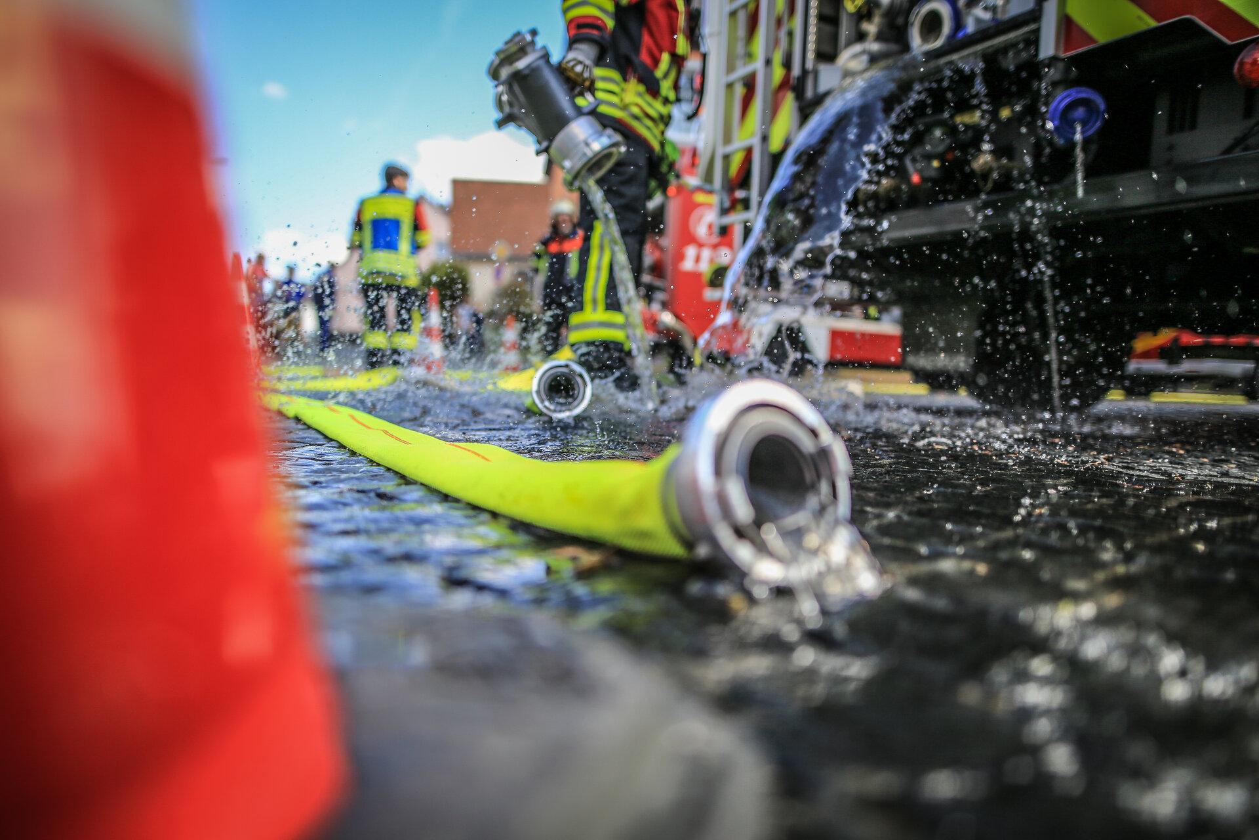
How far away from the viewer does the firefighter's trousers near (598, 247) sit? Answer: 3.738 metres.
Say the depth of the spot at (144, 247). Answer: 0.880 metres.
Using depth, how far is the firefighter's trousers near (598, 247) from the spot at (99, 670)? Answer: 3.078 metres.
